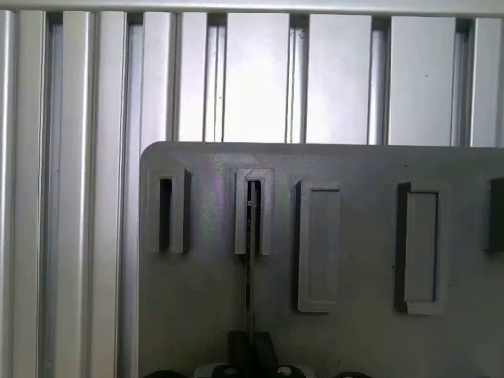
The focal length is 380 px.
Input: As a diptych made by cutting this image in two, which panel omits the empty slotted block at x=169, y=214, right or left?
A) right
B) left
Output: A)
Input: Using column numbers that increase to the right, is the column of the slotted grey fixture block at x=253, y=214 the smaller number compared with the empty slotted block at x=169, y=214?
A) yes
B) no
Output: B)
